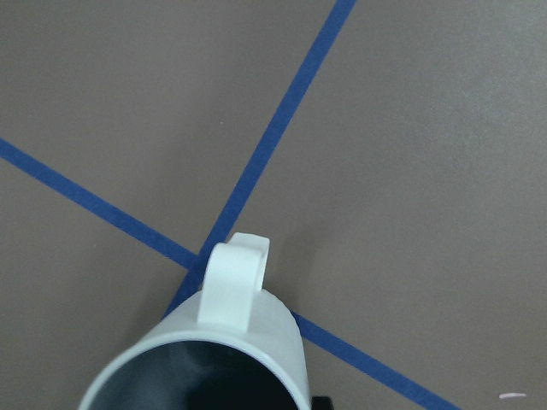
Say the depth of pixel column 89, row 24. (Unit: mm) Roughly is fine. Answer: about 234 millimeters
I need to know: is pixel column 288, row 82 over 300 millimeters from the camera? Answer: no
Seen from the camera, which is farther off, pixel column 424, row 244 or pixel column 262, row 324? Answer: pixel column 424, row 244
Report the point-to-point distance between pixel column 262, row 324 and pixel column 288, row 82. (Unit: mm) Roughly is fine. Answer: about 142 millimeters
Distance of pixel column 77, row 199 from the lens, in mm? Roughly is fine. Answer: about 234 millimeters
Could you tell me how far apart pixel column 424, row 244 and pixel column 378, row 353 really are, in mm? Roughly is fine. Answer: about 67 millimeters
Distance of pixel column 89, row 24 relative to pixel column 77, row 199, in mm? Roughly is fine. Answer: about 104 millimeters
